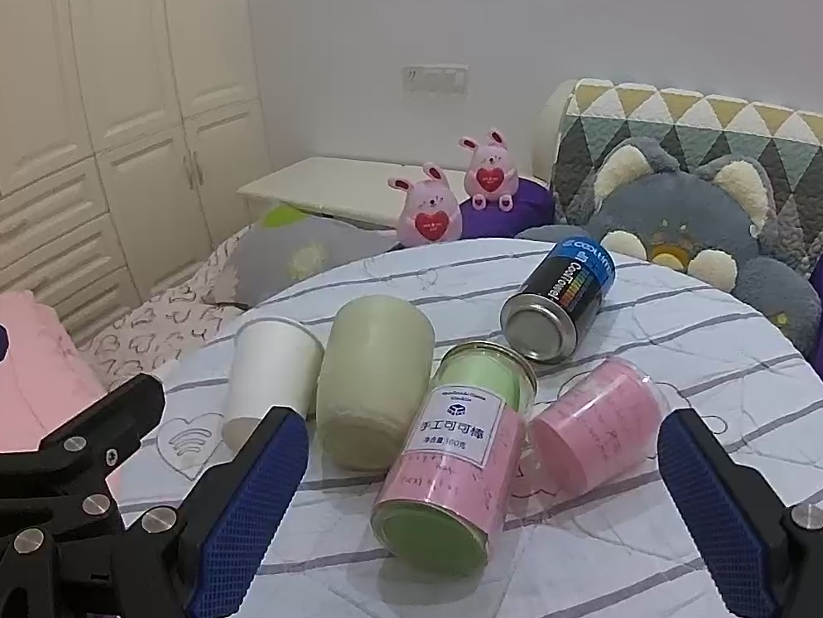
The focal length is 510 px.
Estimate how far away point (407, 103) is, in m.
1.587
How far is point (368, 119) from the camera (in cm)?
170.2
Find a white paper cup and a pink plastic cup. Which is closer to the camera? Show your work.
White paper cup: at (276, 354), depth: about 33.2 cm
Pink plastic cup: at (599, 428), depth: about 26.7 cm
Comparison: 26.7 < 33.2
Answer: pink plastic cup
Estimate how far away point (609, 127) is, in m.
1.089
